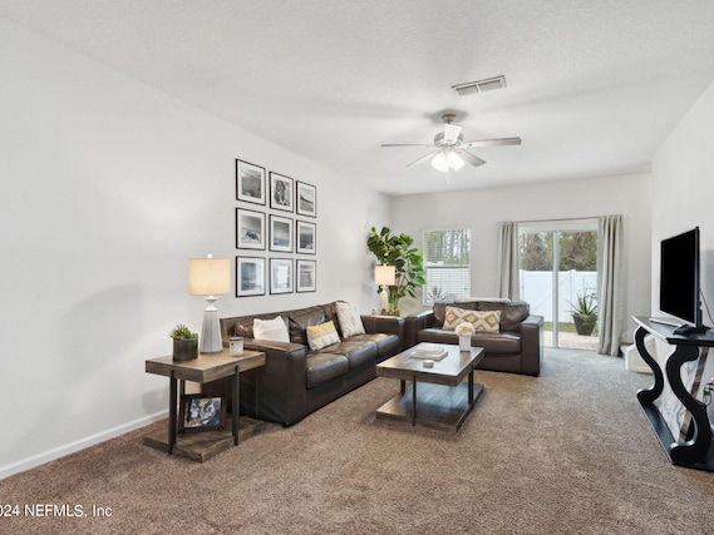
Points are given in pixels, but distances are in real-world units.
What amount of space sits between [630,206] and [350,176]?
4.24m

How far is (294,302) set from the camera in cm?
488

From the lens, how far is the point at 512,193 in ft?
21.5

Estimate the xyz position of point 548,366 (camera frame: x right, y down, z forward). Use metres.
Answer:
(2.53, 1.30, 5.02)

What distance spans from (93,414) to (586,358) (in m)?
5.74

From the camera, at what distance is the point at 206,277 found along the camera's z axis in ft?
9.70

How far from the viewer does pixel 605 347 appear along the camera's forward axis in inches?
222

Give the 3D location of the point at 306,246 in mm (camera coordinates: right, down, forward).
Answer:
(-638, -275, 5088)

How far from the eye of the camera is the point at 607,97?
10.5ft

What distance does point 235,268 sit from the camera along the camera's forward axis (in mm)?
4073

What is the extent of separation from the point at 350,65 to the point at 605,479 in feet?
10.4

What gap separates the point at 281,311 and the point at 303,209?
52.7 inches

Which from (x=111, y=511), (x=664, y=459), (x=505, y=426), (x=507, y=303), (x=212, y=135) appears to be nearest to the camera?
(x=111, y=511)

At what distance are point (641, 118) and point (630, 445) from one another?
297cm

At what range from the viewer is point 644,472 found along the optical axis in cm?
233

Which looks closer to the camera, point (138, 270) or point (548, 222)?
point (138, 270)

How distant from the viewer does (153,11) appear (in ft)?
7.60

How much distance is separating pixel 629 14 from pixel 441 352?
280cm

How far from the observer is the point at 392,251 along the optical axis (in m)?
6.49

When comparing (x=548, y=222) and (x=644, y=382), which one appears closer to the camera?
(x=644, y=382)

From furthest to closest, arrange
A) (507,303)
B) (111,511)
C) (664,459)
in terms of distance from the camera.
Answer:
(507,303), (664,459), (111,511)

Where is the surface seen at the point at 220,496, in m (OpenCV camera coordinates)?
(-0.74, 1.26, 2.18)

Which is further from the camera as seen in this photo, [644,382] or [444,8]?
[644,382]
